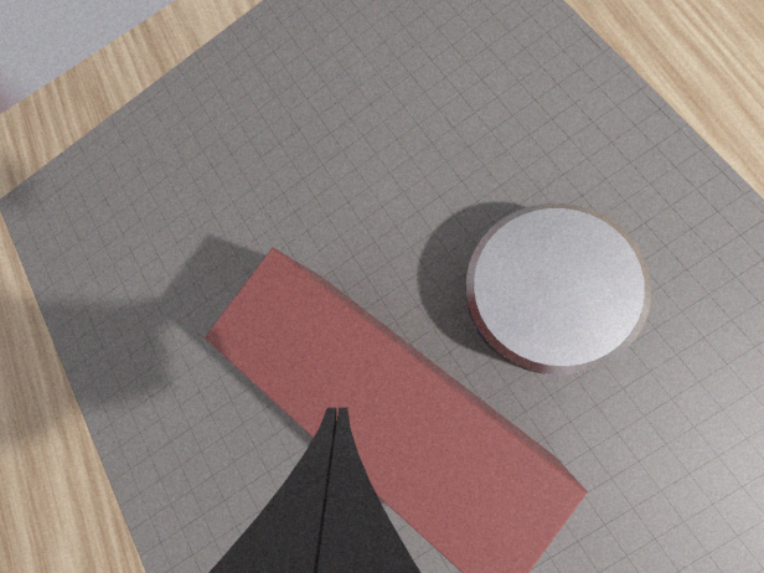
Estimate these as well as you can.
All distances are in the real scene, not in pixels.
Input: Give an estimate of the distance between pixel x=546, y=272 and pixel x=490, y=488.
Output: 10.4 cm
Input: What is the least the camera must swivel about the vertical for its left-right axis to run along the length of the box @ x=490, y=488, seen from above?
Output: 38°
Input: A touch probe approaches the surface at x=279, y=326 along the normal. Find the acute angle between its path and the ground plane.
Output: 90°
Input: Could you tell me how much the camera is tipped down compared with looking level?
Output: 75°
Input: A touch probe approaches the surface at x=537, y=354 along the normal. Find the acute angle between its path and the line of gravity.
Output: 0°
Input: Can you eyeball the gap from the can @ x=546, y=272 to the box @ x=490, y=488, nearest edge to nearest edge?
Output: 2.4 cm
